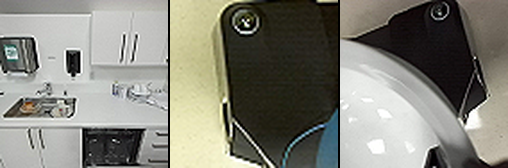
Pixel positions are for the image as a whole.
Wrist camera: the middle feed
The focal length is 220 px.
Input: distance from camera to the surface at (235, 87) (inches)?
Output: 16.7 inches from the camera.
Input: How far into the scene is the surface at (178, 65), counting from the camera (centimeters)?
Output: Depth: 74.8 centimeters.
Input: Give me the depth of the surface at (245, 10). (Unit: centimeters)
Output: It's 46.2 centimeters away.
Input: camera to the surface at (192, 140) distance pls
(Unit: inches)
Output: Approximately 28.5 inches.
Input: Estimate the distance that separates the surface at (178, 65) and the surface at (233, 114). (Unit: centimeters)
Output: About 41.6 centimeters.
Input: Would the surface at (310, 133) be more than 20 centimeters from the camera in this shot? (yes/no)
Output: Yes
